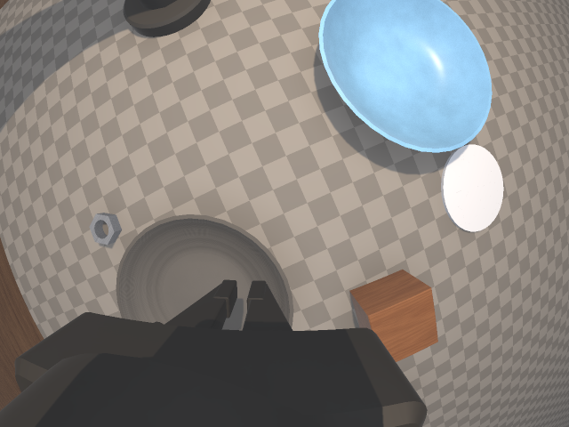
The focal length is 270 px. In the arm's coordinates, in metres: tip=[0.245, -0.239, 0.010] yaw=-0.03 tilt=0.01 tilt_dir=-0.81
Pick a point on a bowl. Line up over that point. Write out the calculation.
Bowl: pixel (194, 269)
Going straight down, the gripper lands at: (254, 258)
Offset right in the picture ≈ -0.053 m
Offset up in the picture ≈ -0.013 m
Picture right, in the arm's axes = (cos(yaw), sin(yaw)) = (cos(-0.03), sin(-0.03)) = (1.000, -0.030)
Picture up, in the arm's axes = (-sin(yaw), cos(yaw)) = (0.030, 1.000)
Move = offset right × picture right + offset up × picture up = -0.053 × (1.000, -0.030) + (-0.013) × (0.030, 1.000) = (-0.053, -0.011) m
Goal = tip + move = (0.245, -0.239) + (-0.053, -0.011) = (0.192, -0.250) m
Distance to move = √((-0.053)² + (-0.011)²) = 0.054 m
Already lined up (within 0.02 m)? 0.054 ≥ 0.02, so no
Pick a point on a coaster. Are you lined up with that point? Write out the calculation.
Coaster: pixel (472, 188)
Going straight down, the gripper lands at: (254, 258)
Offset right in the picture ≈ 0.205 m
Offset up in the picture ≈ 0.061 m
Picture right, in the arm's axes = (cos(yaw), sin(yaw)) = (cos(-0.03), sin(-0.03)) = (1.000, -0.030)
Picture up, in the arm's axes = (-sin(yaw), cos(yaw)) = (0.030, 1.000)
Move = offset right × picture right + offset up × picture up = 0.205 × (1.000, -0.030) + 0.061 × (0.030, 1.000) = (0.207, 0.055) m
Goal = tip + move = (0.245, -0.239) + (0.207, 0.055) = (0.452, -0.184) m
Distance to move = √(0.207² + 0.055²) = 0.214 m
Lined up (within 0.02 m)? 0.214 ≥ 0.02, so no
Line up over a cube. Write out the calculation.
Cube: pixel (397, 313)
Going straight down, the gripper lands at: (254, 258)
Offset right in the picture ≈ 0.104 m
Offset up in the picture ≈ -0.033 m
Picture right, in the arm's axes = (cos(yaw), sin(yaw)) = (cos(-0.03), sin(-0.03)) = (1.000, -0.030)
Picture up, in the arm's axes = (-sin(yaw), cos(yaw)) = (0.030, 1.000)
Move = offset right × picture right + offset up × picture up = 0.104 × (1.000, -0.030) + (-0.033) × (0.030, 1.000) = (0.103, -0.036) m
Goal = tip + move = (0.245, -0.239) + (0.103, -0.036) = (0.348, -0.275) m
Distance to move = √(0.103² + (-0.036)²) = 0.109 m
Already lined up (within 0.02 m)? 0.109 ≥ 0.02, so no
